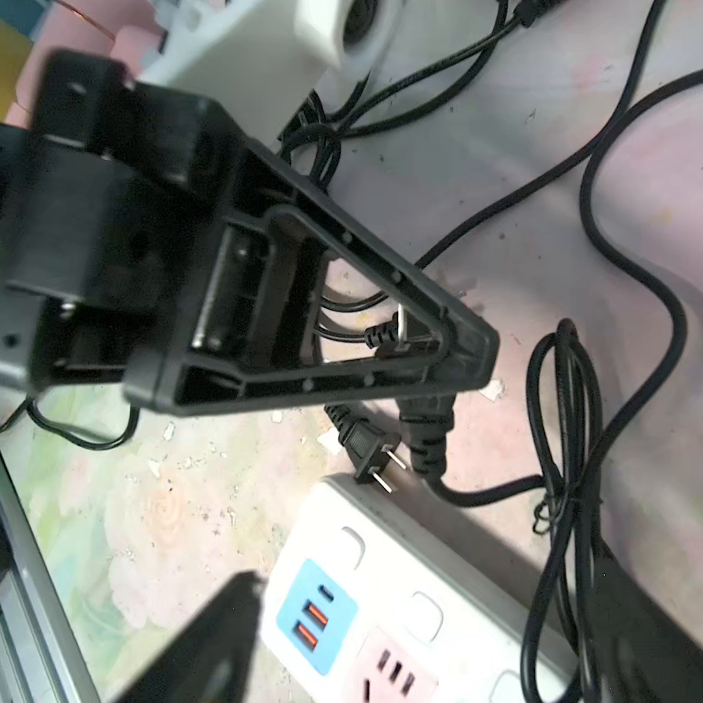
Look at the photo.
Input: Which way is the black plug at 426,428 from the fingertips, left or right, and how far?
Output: 0.4 centimeters right.
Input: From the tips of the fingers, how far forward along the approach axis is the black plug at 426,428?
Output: About 5.2 centimeters.
